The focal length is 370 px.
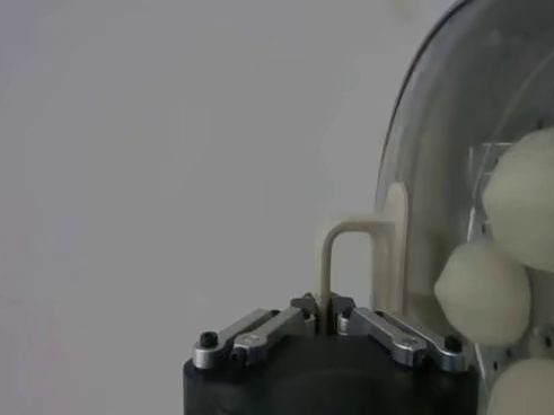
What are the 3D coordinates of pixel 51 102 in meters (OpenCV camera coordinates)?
(-0.329, -0.154, 0.568)

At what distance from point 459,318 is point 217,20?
52.0 centimetres

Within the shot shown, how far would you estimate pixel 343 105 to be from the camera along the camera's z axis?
0.543 metres

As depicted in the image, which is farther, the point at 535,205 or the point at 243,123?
the point at 243,123

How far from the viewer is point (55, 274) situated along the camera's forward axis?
1.831ft

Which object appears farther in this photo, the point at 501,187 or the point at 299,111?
the point at 299,111

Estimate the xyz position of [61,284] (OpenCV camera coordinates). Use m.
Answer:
(-0.309, 0.111, 0.557)

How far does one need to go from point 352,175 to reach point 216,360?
16.67 inches

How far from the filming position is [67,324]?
555 mm

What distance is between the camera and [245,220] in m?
0.546

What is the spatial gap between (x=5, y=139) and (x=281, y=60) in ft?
1.375

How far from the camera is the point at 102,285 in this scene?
1.818 ft

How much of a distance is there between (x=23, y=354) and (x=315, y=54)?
60.7cm

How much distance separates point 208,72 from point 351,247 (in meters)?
0.333

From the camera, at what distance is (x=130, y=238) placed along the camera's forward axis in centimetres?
55.5

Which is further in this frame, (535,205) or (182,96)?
(182,96)

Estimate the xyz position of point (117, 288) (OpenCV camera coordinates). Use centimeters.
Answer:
(-22.8, 11.6, 55.3)

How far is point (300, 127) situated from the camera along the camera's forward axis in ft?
1.792

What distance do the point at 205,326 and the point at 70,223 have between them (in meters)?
0.246

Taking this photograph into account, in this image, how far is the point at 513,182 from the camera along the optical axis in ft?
0.600

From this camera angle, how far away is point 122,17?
56.7 cm
